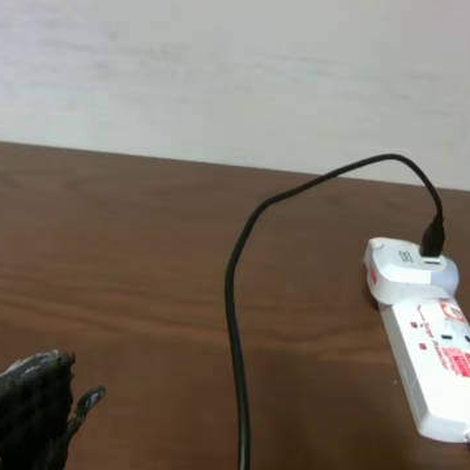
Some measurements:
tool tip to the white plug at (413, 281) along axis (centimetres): 22
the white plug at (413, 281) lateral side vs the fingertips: right
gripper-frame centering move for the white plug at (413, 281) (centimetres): right by 11, then down by 11
